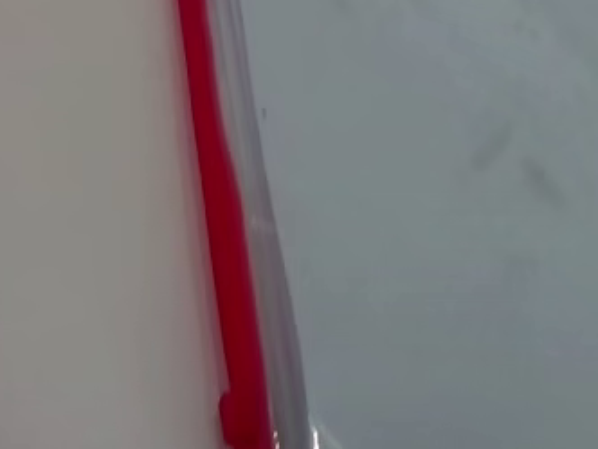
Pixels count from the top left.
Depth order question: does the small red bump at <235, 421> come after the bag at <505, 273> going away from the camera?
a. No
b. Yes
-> a
